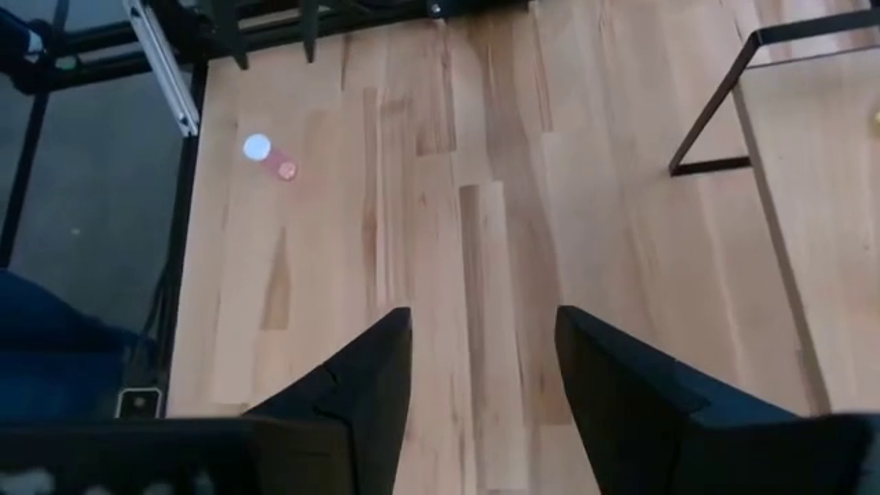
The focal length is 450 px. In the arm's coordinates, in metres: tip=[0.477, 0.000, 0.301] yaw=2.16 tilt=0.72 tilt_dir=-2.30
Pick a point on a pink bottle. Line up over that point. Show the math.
Pink bottle: pixel (257, 149)
Going straight down, the gripper lands at: (533, 378)
Error right in the picture ≈ -0.256 m
Error up in the picture ≈ 0.217 m
Picture right, in the arm's axes = (cos(yaw), sin(yaw)) = (cos(2.16), sin(2.16)) = (-0.556, 0.831)
Picture up, in the arm's axes = (-sin(yaw), cos(yaw)) = (-0.831, -0.556)
Move = error right × picture right + error up × picture up = -0.256 × (-0.556, 0.831) + 0.217 × (-0.831, -0.556) = (-0.038, -0.333) m
Target = tip + move = (0.477, 0.000) + (-0.038, -0.333) = (0.439, -0.333) m
Length of the move = √((-0.038)² + (-0.333)²) = 0.335 m
Lined up before moving (within 0.02 m)? 0.335 ≥ 0.02, so no
